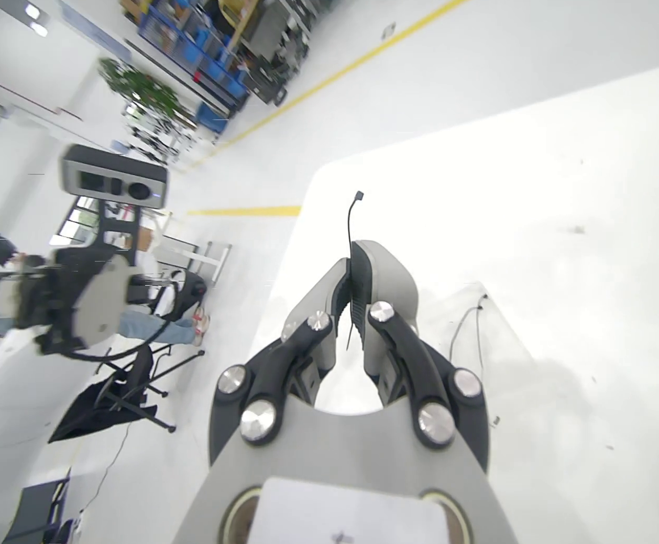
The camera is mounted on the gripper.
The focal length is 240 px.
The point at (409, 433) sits 0.06 m from the camera.
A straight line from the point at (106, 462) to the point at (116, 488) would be 0.57 m long.
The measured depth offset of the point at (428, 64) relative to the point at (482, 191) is 1.07 m.
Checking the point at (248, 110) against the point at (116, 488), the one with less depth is the point at (116, 488).
